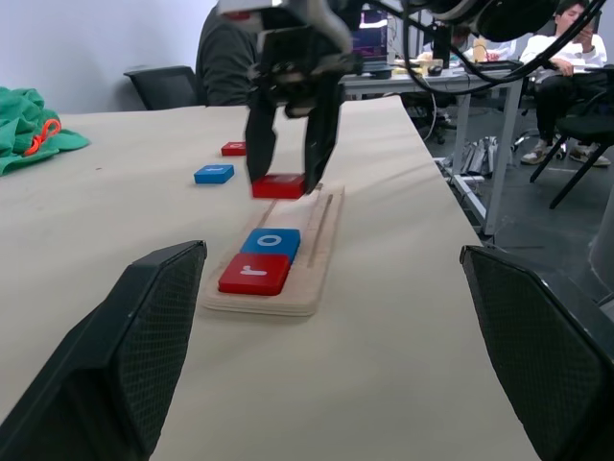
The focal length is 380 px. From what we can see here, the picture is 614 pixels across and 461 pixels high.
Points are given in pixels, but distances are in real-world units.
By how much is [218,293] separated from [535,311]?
0.144 m

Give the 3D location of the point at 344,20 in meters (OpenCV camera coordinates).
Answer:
(0.023, -0.128, 0.225)

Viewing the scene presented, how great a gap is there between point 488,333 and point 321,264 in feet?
0.393

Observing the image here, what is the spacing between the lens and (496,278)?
0.272 feet

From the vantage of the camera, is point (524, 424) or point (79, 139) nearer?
point (524, 424)

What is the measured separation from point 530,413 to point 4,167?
0.542m

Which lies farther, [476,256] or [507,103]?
[507,103]

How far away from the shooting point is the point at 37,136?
48.9 cm

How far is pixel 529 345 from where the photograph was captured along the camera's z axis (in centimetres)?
7.0

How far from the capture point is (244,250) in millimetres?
210

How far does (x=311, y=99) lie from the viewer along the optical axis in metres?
0.240

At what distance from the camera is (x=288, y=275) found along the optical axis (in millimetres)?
193

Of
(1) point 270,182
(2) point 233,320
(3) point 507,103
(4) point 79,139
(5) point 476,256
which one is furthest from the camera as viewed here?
(3) point 507,103

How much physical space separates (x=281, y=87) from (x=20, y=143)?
1.343 feet

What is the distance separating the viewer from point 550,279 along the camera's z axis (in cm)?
6.9

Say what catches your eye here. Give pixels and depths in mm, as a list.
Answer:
- wooden tray (317, 264): 201 mm

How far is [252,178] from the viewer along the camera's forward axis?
0.252 meters

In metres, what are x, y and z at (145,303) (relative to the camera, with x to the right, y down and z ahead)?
(-0.028, 0.012, 0.065)
